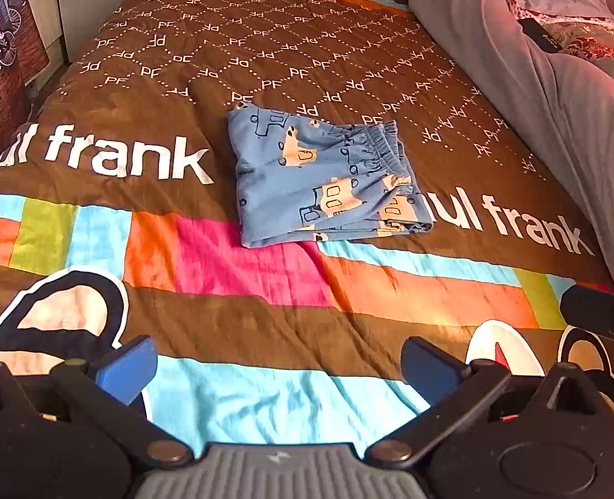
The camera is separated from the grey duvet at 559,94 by 0.545 meters.
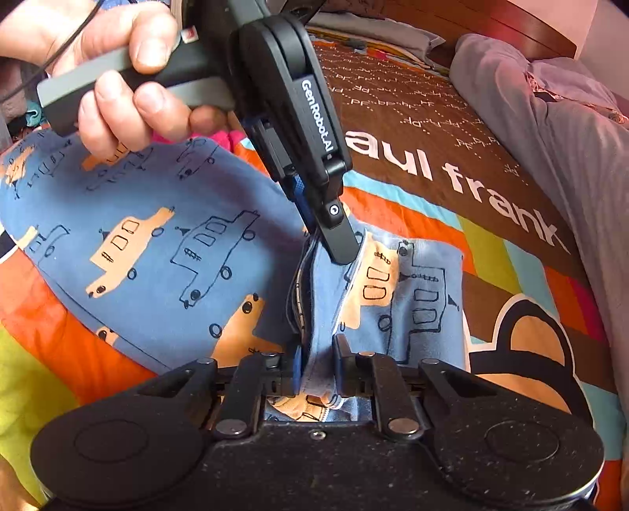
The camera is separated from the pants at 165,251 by 0.194 meters.
